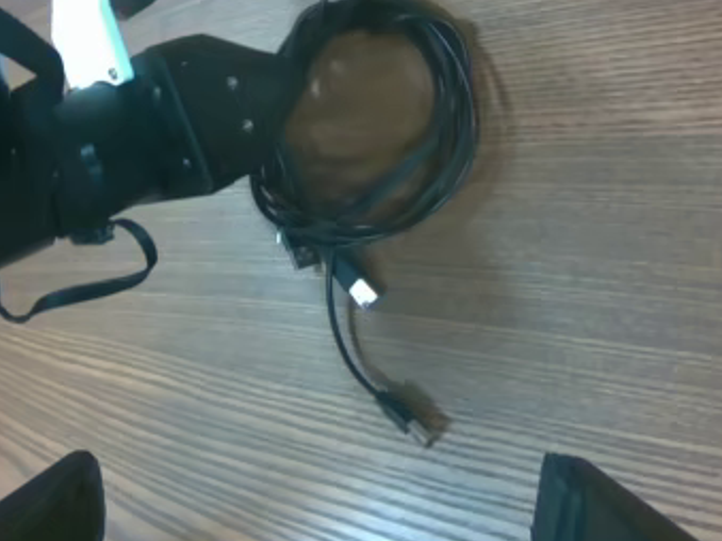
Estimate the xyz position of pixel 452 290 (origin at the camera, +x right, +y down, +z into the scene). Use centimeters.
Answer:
(4.2, 0.9, 32.6)

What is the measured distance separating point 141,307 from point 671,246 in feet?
1.077

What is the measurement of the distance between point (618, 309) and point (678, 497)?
74mm

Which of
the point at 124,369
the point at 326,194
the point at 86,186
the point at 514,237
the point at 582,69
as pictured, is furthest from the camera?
the point at 124,369

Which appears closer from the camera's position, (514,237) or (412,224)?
(514,237)

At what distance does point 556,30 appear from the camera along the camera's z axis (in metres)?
0.292

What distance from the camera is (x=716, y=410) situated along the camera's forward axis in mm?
265

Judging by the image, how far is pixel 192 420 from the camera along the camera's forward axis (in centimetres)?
43.2

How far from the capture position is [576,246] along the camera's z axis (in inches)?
11.50

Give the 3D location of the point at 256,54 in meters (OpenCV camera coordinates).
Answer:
(-0.049, -0.102, 0.318)

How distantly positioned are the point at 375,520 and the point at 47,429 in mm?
304

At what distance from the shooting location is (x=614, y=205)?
28.2 centimetres

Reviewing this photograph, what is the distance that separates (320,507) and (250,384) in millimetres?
79

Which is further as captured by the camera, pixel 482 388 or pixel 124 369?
pixel 124 369

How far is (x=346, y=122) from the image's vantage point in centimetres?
35.7

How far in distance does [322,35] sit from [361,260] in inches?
4.68

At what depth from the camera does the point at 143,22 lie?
451 millimetres

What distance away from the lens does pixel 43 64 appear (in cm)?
24.5

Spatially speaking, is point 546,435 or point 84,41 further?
point 546,435

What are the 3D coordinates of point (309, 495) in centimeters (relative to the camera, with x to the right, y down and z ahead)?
(-2.8, 12.1, 38.0)

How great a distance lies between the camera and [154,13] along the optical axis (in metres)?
0.445

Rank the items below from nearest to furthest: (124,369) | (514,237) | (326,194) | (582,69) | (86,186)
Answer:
(86,186)
(582,69)
(514,237)
(326,194)
(124,369)

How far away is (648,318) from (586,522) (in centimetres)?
21.3
